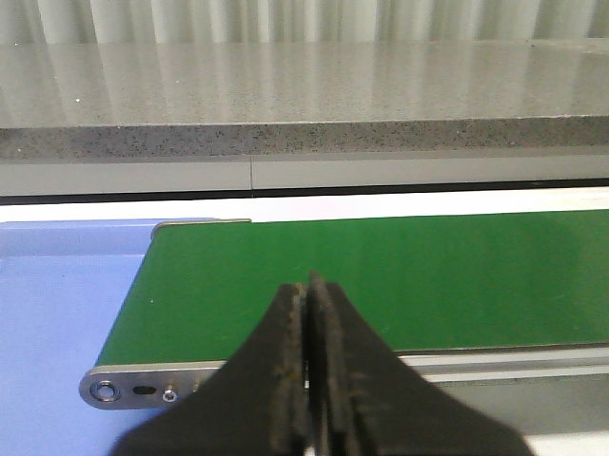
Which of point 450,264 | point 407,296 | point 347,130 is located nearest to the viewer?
point 407,296

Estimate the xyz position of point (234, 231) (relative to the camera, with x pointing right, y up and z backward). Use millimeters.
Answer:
(-56, -20, -372)

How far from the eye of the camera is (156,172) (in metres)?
0.572

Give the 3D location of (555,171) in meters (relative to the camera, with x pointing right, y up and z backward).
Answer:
(0.317, 0.045, -0.596)

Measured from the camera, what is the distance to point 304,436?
65 mm

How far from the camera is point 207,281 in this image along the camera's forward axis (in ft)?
1.035

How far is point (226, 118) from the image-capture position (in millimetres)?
553

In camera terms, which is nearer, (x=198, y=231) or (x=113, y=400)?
(x=113, y=400)

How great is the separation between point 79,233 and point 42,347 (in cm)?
13.2

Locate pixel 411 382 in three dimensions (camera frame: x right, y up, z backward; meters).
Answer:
(0.016, -0.026, -0.069)

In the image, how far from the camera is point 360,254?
34.1 cm

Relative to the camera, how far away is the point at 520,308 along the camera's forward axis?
0.935ft

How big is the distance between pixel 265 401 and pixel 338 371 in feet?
0.048

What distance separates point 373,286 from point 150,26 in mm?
911

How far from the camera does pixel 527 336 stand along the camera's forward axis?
26.3 centimetres

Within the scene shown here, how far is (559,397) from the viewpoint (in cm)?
27.9

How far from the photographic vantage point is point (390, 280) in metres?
0.312

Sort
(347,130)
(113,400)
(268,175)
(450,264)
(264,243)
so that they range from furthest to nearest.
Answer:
(268,175) → (347,130) → (264,243) → (450,264) → (113,400)

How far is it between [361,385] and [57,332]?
0.369 meters

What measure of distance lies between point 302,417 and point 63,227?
17.90 inches

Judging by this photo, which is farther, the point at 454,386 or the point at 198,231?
the point at 198,231

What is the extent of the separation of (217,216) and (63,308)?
195 mm

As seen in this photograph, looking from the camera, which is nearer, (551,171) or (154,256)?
(154,256)
